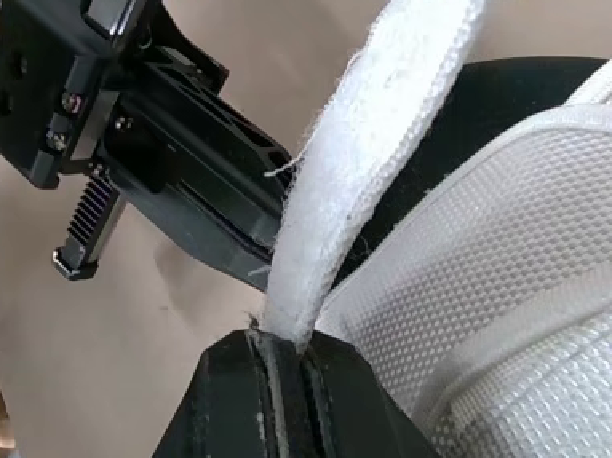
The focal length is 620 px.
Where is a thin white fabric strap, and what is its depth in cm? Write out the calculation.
Location: (390, 93)
Endpoints: (340, 86), (426, 128)
Size in pixels = √((426 - 340)² + (128 - 86)²) = 96 px
True size ≈ 1.2 cm
Distance from the camera = focal length · true size / size in pixels = 620 · 1.2 / 96 = 7.8 cm
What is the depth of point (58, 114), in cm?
14.4
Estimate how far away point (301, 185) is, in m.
0.09
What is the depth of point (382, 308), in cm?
10.3
